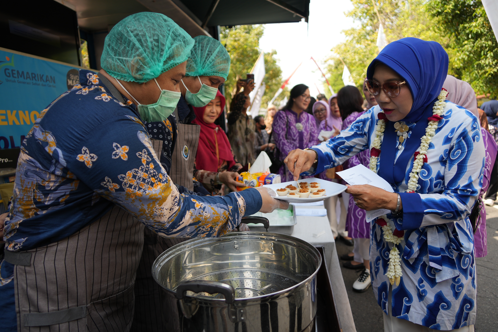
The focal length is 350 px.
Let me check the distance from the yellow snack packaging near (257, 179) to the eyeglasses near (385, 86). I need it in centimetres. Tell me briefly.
Somewhere around 67.0 centimetres.
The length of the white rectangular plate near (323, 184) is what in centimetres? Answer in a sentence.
My estimate is 33.7 centimetres.
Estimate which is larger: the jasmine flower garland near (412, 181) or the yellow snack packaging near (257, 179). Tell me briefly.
The jasmine flower garland, I'd say.
